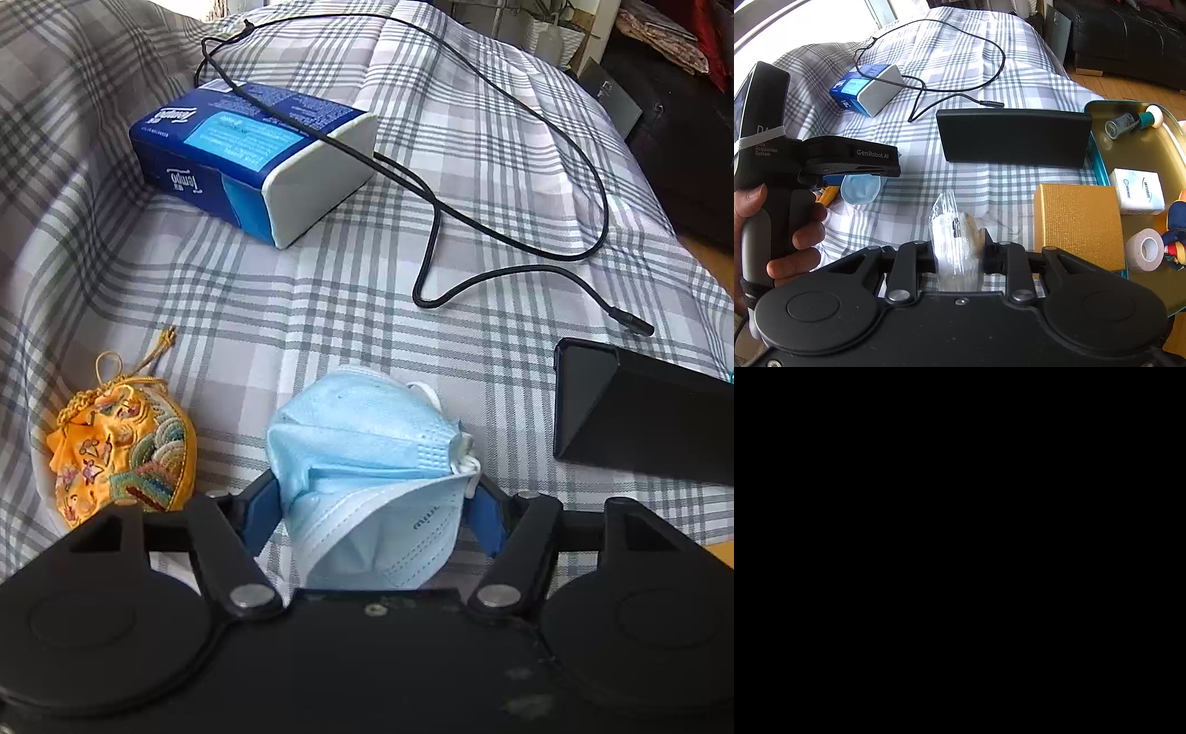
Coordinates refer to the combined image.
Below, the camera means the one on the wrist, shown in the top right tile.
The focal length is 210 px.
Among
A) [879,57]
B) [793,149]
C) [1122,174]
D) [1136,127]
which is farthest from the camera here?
[879,57]

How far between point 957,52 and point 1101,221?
16.73 inches

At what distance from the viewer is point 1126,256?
17.3 centimetres

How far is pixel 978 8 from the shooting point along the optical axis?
84.0cm

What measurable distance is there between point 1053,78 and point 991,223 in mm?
266

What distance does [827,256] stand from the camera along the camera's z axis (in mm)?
235

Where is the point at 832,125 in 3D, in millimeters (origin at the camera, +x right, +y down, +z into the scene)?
(-286, -130, 392)

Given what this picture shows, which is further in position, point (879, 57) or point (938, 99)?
point (879, 57)

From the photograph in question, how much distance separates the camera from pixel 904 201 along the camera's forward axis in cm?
25.5

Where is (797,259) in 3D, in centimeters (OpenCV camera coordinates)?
(-11.9, 5.5, 11.2)

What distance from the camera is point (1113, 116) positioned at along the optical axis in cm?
26.2

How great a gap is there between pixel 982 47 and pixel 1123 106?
30.2 centimetres

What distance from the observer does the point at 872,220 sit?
24.9 cm

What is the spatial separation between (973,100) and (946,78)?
0.393 ft

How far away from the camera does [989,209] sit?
22.4 cm

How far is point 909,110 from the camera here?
338mm

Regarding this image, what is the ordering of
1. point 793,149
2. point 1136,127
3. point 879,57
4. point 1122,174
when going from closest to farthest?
point 793,149 < point 1122,174 < point 1136,127 < point 879,57

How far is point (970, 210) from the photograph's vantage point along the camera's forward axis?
0.230 metres

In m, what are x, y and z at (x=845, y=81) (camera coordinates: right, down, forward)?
(-0.246, -0.216, 0.360)

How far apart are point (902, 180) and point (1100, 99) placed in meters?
0.339

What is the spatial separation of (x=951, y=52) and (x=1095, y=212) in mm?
426

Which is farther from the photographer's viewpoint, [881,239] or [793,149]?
[881,239]

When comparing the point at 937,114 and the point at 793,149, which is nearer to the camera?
the point at 793,149
